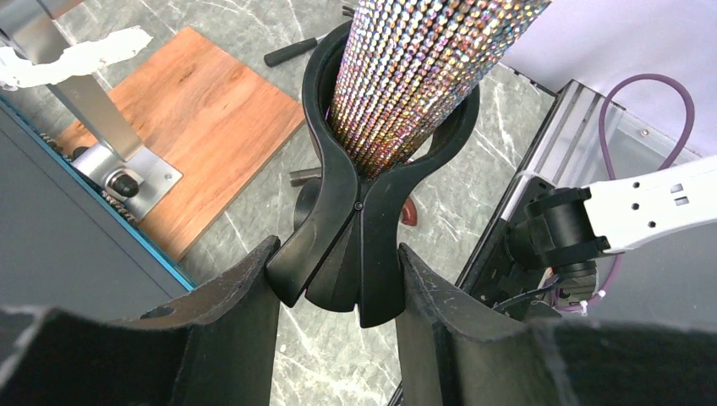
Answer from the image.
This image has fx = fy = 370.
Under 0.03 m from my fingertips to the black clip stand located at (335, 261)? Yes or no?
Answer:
No
